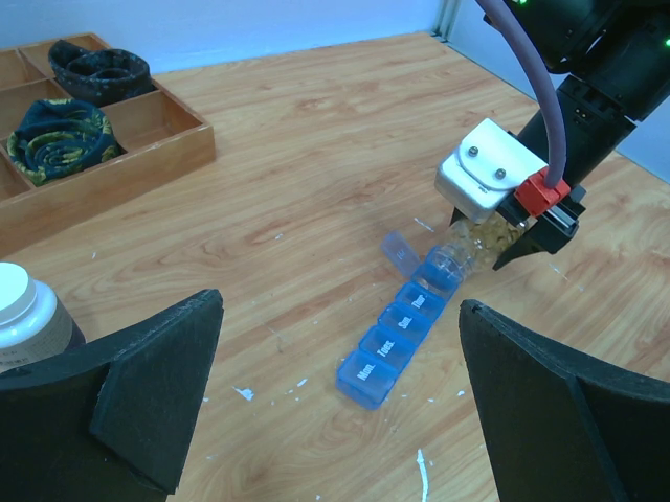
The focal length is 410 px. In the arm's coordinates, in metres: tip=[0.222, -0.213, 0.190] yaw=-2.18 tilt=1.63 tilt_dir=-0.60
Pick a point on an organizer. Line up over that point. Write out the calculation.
Organizer: at (369, 373)
Going straight down, the gripper lands at: (307, 458)
Offset right in the image ≈ 0.038 m
Offset up in the image ≈ 0.050 m
Image right, in the arm's axes = (cos(yaw), sin(yaw)) = (cos(-2.18), sin(-2.18)) = (-0.572, -0.820)
Image up, in the arm's axes = (-sin(yaw), cos(yaw)) = (0.820, -0.572)
Move = offset right · image right + offset up · image up = 0.038 · (-0.572, -0.820) + 0.050 · (0.820, -0.572) = (0.019, -0.060) m
Target = tip + move = (0.222, -0.213) + (0.019, -0.060) = (0.241, -0.273) m
Distance to move = √(0.019² + (-0.060)²) = 0.063 m
Already lined up (within 0.02 m)? 0.063 ≥ 0.02, so no
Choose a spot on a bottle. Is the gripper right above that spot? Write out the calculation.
Bottle: at (38, 329)
Going straight down, the gripper lands at: (307, 458)
Offset right in the image ≈ -0.171 m
Offset up in the image ≈ 0.041 m
Image right, in the arm's axes = (cos(yaw), sin(yaw)) = (cos(-2.18), sin(-2.18)) = (-0.572, -0.820)
Image up, in the arm's axes = (-sin(yaw), cos(yaw)) = (0.820, -0.572)
Move = offset right · image right + offset up · image up = -0.171 · (-0.572, -0.820) + 0.041 · (0.820, -0.572) = (0.131, 0.117) m
Target = tip + move = (0.222, -0.213) + (0.131, 0.117) = (0.353, -0.096) m
Distance to move = √(0.131² + 0.117²) = 0.176 m
Lined up (within 0.02 m)? 0.176 ≥ 0.02, so no
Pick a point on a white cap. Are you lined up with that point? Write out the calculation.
White cap: at (17, 284)
Going straight down, the gripper lands at: (307, 458)
Offset right in the image ≈ -0.182 m
Offset up in the image ≈ 0.056 m
Image right, in the arm's axes = (cos(yaw), sin(yaw)) = (cos(-2.18), sin(-2.18)) = (-0.572, -0.820)
Image up, in the arm's axes = (-sin(yaw), cos(yaw)) = (0.820, -0.572)
Move = offset right · image right + offset up · image up = -0.182 · (-0.572, -0.820) + 0.056 · (0.820, -0.572) = (0.150, 0.117) m
Target = tip + move = (0.222, -0.213) + (0.150, 0.117) = (0.372, -0.096) m
Distance to move = √(0.150² + 0.117²) = 0.190 m
Lined up (within 0.02 m)? 0.190 ≥ 0.02, so no
